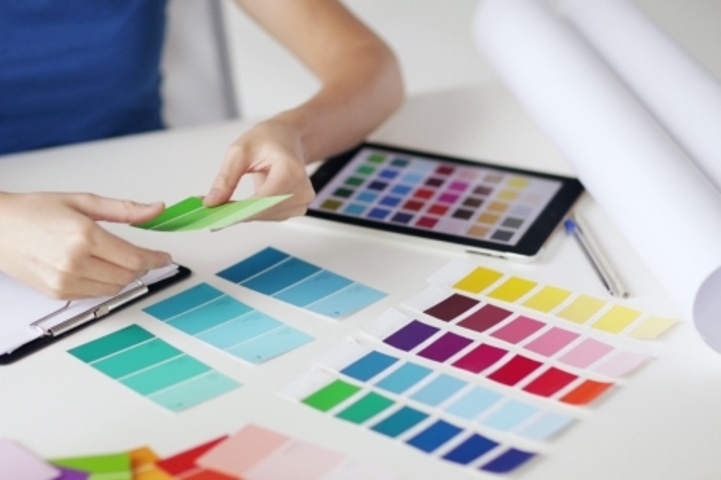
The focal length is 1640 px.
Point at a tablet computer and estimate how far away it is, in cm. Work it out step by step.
Pixel: (443, 198)
Edge pixels: (314, 182), (564, 216)
Span in pixels = √((564 - 314)² + (216 - 182)²) = 252 px
True span ≈ 22.7 cm
Depth = focal length · true span / span in pixels = 1640 · 22.7 / 252 = 147.7 cm
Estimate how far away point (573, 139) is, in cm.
141.4
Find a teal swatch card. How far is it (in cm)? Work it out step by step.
Pixel: (153, 368)
Edge pixels: (70, 349), (229, 391)
Span in pixels = √((229 - 70)² + (391 - 349)²) = 164 px
True span ≈ 12.4 cm
Depth = focal length · true span / span in pixels = 1640 · 12.4 / 164 = 124.0 cm
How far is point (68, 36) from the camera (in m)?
1.700
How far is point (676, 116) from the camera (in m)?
1.397
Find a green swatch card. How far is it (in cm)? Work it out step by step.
Pixel: (207, 216)
Edge pixels: (133, 226), (289, 196)
Span in pixels = √((289 - 133)² + (226 - 196)²) = 159 px
True span ≈ 12.3 cm
Depth = focal length · true span / span in pixels = 1640 · 12.3 / 159 = 126.9 cm
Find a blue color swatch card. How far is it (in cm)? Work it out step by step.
Pixel: (227, 324)
Edge pixels: (144, 309), (312, 340)
Span in pixels = √((312 - 144)² + (340 - 309)²) = 171 px
True span ≈ 13.4 cm
Depth = focal length · true span / span in pixels = 1640 · 13.4 / 171 = 128.5 cm
